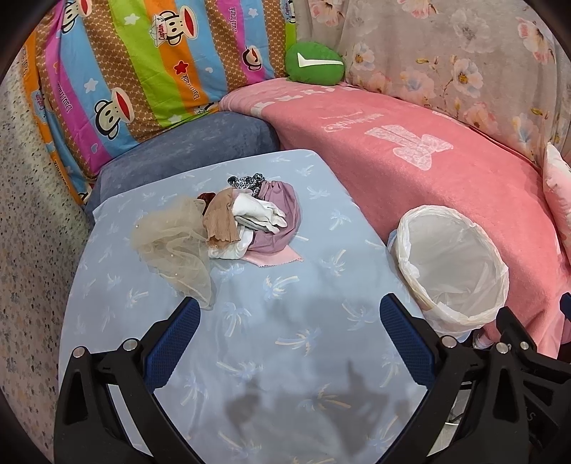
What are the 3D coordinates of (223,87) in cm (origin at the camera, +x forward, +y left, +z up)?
(89.9, 34.1, 73.9)

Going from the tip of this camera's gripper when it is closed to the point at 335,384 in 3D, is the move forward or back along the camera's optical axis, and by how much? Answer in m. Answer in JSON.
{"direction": "forward", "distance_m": 0.081}

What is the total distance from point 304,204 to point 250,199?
12.8 centimetres

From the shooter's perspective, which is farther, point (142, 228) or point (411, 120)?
point (411, 120)

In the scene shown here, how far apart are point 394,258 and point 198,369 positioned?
0.331 meters

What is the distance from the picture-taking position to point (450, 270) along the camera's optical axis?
0.419 m

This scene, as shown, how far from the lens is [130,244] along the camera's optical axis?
1.243ft

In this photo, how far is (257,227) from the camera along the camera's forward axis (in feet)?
1.128

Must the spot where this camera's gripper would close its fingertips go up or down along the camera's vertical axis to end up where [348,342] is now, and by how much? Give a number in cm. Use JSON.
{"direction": "down", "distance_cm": 10.4}

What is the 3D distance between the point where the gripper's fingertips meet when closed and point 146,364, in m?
0.091

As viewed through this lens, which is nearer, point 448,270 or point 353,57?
point 448,270

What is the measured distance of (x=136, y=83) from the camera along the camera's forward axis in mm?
575

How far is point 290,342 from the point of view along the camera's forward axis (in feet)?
0.831

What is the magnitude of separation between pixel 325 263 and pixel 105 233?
1.739 ft

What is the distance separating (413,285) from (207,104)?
1142 mm

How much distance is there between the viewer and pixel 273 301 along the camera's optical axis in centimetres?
29.4

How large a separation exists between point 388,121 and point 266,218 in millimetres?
581

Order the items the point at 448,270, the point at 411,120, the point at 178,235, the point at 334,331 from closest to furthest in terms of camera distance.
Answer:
the point at 334,331 < the point at 178,235 < the point at 448,270 < the point at 411,120

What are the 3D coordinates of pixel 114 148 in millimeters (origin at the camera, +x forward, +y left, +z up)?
(683, 782, 378)

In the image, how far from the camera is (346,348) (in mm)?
243

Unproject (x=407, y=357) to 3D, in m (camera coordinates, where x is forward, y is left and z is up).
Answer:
(0.076, -0.052, -0.055)

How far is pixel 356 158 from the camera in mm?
522

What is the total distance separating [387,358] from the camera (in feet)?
0.741

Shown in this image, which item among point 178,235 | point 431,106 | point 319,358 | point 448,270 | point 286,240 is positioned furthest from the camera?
point 431,106

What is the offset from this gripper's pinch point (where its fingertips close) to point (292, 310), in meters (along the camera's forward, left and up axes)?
(0.153, -0.003, -0.069)

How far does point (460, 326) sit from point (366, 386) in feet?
0.533

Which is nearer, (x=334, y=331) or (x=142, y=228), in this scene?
(x=334, y=331)
